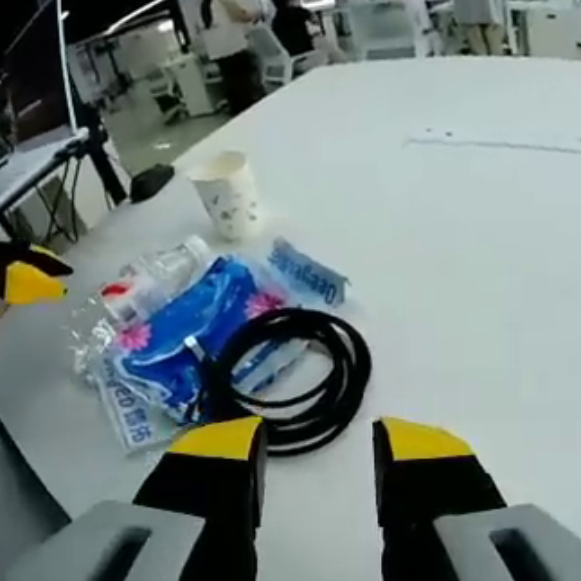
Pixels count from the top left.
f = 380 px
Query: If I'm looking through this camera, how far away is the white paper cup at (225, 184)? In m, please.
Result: approximately 0.364m
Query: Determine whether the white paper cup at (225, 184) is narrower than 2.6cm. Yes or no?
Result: no
